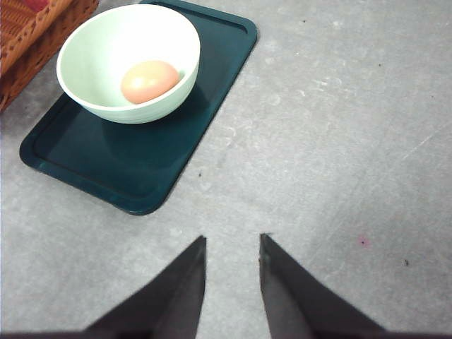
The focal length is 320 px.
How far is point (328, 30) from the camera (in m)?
0.39
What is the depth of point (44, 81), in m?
0.37
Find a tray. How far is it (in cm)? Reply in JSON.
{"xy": [129, 165], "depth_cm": 31.4}
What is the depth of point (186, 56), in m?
0.33
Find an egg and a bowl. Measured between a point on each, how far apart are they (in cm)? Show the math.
Egg: pixel (151, 78), depth: about 31.8 cm
Bowl: pixel (124, 37), depth: about 34.3 cm
Difference in the image plane: about 6.1 cm
Depth difference = 34.3 - 31.8 = 2.5 cm
Distance = sqrt(difference in the image plane^2 + depth difference^2) = sqrt(6.1^2 + 2.5^2) = 6.6 cm
